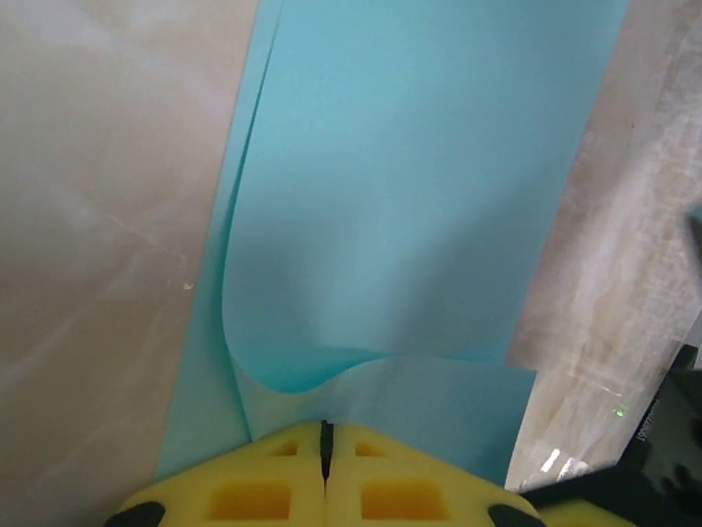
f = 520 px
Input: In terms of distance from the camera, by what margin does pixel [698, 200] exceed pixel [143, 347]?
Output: Just about 246 mm.
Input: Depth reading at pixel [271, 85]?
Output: Roughly 67 mm.
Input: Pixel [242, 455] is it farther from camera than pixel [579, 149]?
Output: No.
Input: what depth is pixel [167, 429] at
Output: 69 mm or so.
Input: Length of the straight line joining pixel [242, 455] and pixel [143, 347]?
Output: roughly 25 mm
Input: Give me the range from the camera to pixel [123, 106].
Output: I'd say 53 mm.
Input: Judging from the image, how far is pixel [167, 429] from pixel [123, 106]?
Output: They're about 43 mm apart.
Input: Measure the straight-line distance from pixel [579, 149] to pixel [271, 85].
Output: Approximately 114 mm.
